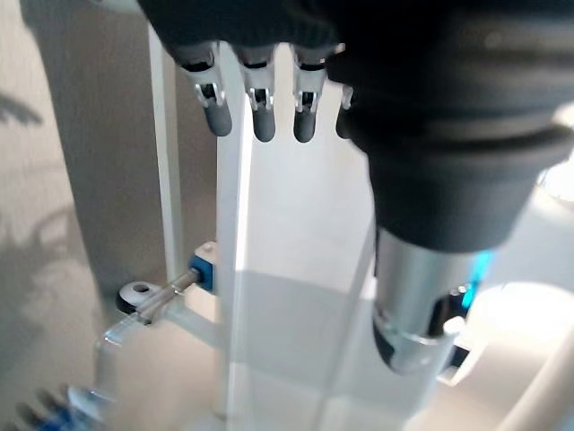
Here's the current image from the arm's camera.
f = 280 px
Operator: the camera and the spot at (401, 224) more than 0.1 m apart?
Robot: No.
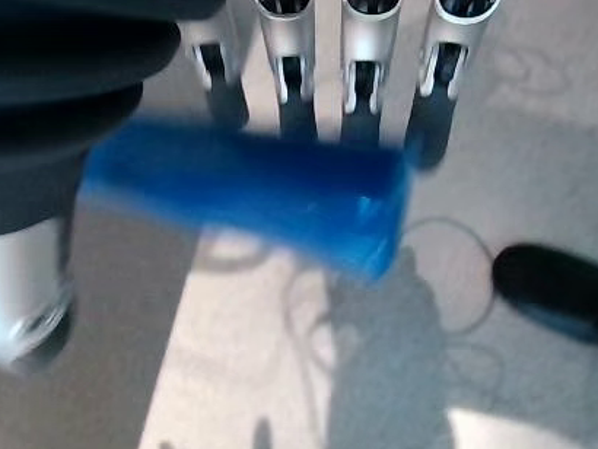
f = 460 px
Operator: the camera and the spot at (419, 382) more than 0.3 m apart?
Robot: Yes.
